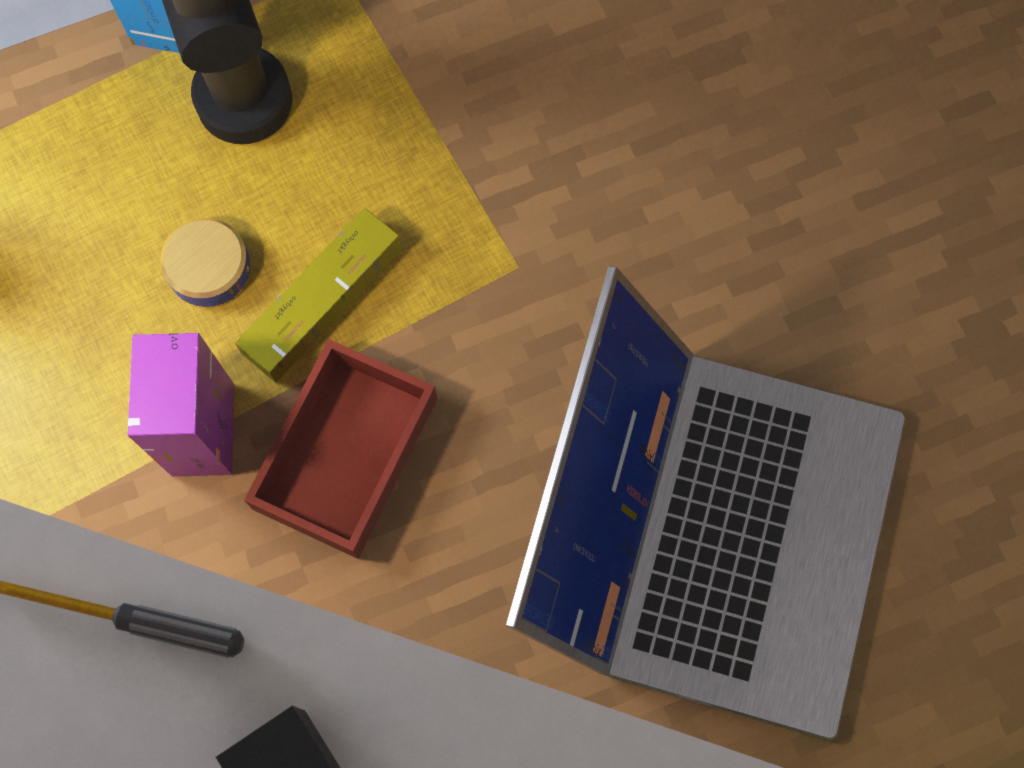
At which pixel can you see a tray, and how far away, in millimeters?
(342, 448), 1377 millimeters

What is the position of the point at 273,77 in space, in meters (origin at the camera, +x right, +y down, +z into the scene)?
(-0.245, -0.315, 1.454)

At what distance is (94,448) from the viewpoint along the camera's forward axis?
4.531ft

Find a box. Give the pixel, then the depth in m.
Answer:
(319, 295), 1.385 m

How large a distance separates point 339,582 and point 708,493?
0.362 meters

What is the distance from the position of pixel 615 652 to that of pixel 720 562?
0.131m

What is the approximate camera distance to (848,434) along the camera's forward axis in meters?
1.370

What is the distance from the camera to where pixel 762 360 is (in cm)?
140.4

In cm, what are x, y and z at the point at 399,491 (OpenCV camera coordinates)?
(-10.9, 10.4, 136.8)

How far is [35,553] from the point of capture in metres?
0.701

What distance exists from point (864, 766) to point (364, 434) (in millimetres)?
562

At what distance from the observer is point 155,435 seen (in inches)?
47.94

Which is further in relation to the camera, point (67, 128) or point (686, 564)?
point (67, 128)

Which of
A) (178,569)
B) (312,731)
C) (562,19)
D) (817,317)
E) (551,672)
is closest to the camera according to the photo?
(312,731)

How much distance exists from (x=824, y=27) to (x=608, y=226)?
1.073ft

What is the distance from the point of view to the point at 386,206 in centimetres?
145.1

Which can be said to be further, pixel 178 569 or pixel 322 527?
pixel 322 527

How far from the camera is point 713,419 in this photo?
4.508 feet

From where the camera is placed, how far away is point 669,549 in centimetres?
133.9
